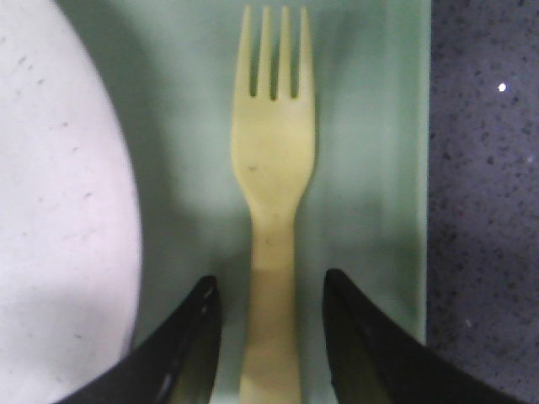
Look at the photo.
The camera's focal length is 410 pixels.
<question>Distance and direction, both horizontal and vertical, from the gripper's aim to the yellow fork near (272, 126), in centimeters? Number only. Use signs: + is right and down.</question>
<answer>[-0.2, -4.6]</answer>
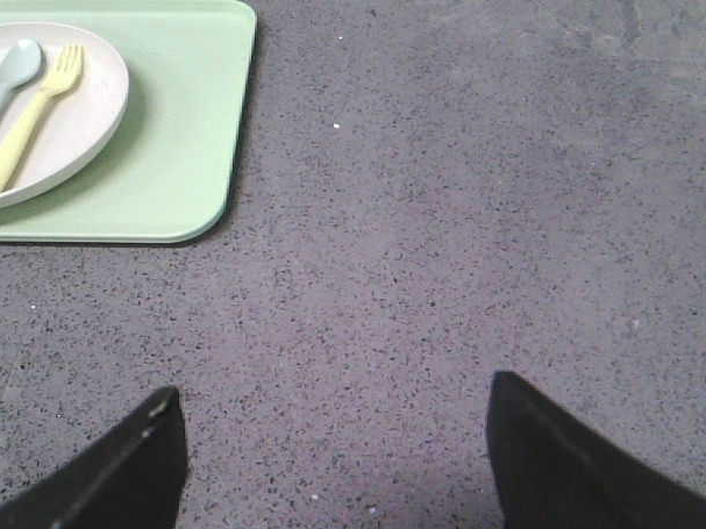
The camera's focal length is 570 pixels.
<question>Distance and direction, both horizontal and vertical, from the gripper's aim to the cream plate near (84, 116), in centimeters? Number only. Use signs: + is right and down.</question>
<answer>[-19.1, -2.3]</answer>
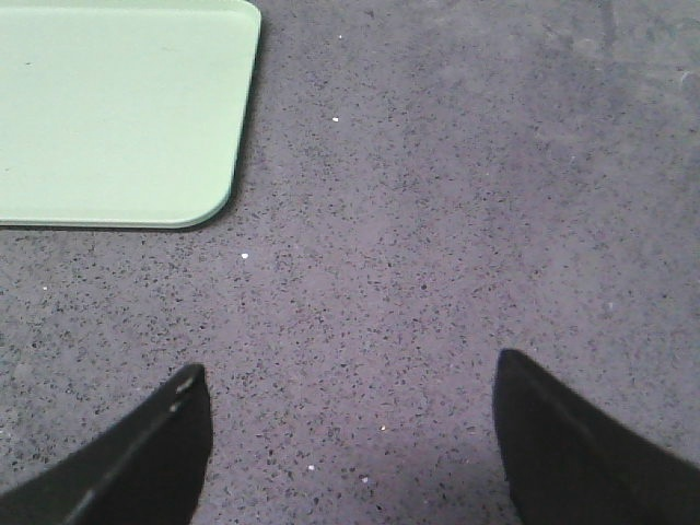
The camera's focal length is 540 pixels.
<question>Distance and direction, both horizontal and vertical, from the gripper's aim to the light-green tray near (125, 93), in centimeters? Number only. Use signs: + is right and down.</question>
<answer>[-18.6, -3.5]</answer>
